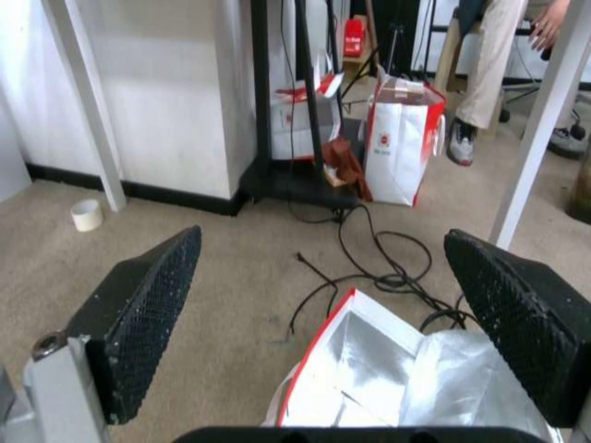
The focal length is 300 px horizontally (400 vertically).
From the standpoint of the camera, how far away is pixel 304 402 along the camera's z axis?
33.0 cm

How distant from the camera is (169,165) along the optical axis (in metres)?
1.04

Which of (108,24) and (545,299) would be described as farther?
(108,24)

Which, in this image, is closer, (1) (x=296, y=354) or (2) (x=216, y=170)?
(1) (x=296, y=354)

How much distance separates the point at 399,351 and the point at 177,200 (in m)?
0.94

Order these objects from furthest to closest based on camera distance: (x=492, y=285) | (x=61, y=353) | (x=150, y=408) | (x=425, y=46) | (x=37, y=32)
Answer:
1. (x=425, y=46)
2. (x=37, y=32)
3. (x=150, y=408)
4. (x=492, y=285)
5. (x=61, y=353)

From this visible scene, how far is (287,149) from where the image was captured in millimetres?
1081

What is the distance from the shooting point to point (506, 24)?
121.6cm

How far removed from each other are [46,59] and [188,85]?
20.81 inches

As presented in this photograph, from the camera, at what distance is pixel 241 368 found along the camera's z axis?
65.6cm

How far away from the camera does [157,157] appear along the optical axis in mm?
1045

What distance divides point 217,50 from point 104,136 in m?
0.46

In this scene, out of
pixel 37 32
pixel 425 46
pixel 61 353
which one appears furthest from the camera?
pixel 425 46

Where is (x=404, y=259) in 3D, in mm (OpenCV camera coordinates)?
(334, 86, 914)

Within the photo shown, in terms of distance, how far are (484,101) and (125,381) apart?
1598 millimetres

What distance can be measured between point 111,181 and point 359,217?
0.87m

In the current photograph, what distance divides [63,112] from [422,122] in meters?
1.27

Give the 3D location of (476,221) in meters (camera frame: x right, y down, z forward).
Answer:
(0.648, 0.000, 1.063)

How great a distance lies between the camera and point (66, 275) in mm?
852

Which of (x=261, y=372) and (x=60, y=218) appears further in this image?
(x=60, y=218)

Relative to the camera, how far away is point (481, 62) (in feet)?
4.27

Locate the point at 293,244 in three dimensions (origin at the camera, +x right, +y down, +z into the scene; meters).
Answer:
(-0.003, 0.054, 0.956)

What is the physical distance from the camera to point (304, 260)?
0.90 meters
